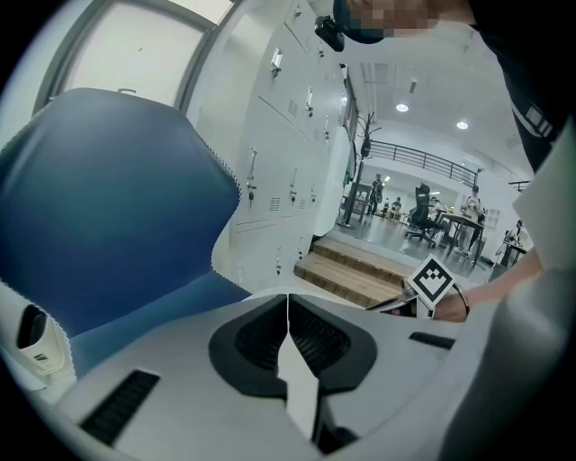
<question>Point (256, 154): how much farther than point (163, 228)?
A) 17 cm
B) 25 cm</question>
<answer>B)</answer>
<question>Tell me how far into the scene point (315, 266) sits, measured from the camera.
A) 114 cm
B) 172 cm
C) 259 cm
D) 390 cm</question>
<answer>A)</answer>
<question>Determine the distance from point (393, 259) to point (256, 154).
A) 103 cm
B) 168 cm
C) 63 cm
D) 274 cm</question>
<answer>B)</answer>
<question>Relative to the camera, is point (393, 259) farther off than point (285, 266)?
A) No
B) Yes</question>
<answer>B)</answer>
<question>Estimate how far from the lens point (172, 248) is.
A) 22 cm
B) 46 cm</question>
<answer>A)</answer>
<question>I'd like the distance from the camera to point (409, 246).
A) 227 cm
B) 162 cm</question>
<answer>B)</answer>
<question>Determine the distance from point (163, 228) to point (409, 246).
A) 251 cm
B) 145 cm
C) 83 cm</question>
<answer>A)</answer>
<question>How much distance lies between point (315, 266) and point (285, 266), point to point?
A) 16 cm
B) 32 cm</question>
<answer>B)</answer>
